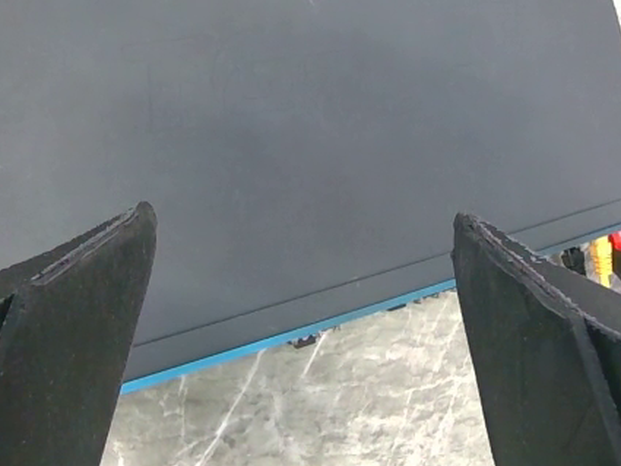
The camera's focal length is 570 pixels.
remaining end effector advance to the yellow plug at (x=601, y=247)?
Roughly 12.8 cm
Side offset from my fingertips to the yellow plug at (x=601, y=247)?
Right 20.0 cm
